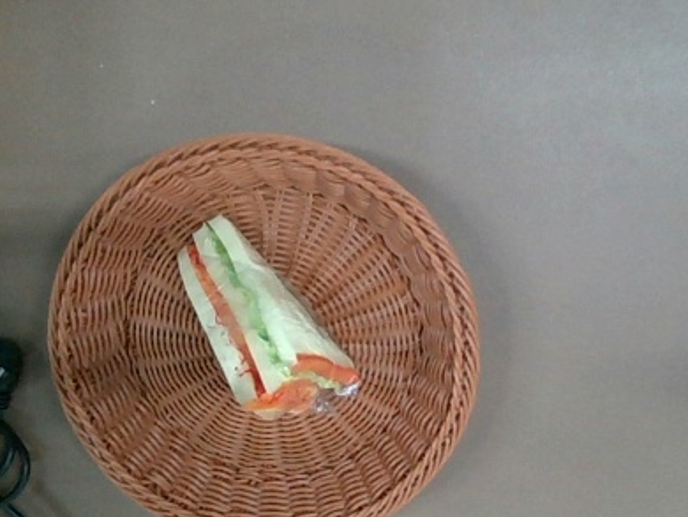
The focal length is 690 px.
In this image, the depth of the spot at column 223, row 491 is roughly 509 millimetres.
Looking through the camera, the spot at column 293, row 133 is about 491 millimetres away.
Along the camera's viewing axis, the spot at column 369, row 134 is 487 millimetres out.
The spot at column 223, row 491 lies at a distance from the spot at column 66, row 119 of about 296 millimetres.
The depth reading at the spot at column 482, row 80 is 476 millimetres.
